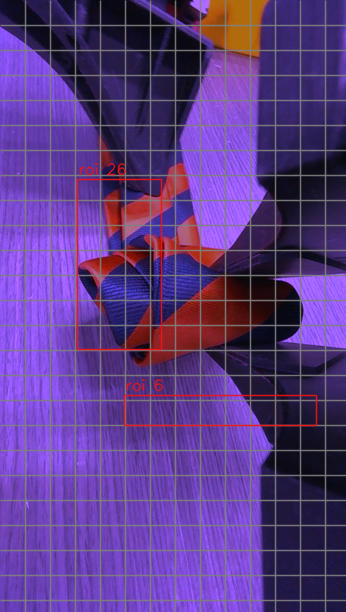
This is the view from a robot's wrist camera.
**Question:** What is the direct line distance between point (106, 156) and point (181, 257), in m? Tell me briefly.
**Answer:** Around 0.155 metres.

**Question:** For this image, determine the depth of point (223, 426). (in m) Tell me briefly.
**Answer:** 0.154 metres from the camera.

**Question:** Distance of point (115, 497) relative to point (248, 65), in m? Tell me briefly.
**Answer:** Best guess: 0.491 metres.

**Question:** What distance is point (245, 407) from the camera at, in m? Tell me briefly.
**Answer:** Its depth is about 0.161 metres.

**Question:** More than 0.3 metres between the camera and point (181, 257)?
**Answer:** no

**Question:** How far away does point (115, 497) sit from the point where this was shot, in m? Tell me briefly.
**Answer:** 0.127 metres.

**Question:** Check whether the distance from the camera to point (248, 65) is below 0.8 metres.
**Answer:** yes

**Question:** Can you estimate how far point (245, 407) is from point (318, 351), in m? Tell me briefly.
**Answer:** Roughly 0.058 metres.

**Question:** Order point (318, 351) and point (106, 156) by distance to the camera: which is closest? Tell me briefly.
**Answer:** Point (318, 351) is in front.

